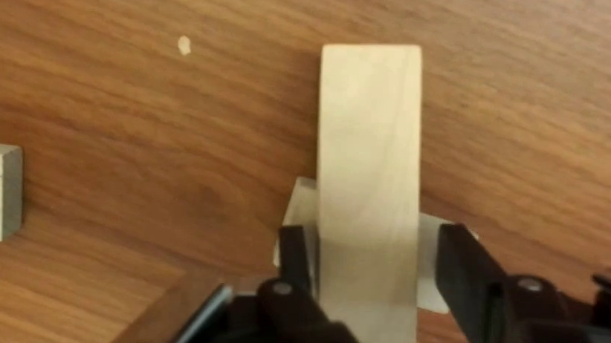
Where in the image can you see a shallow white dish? not visible
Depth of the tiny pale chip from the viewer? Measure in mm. 176
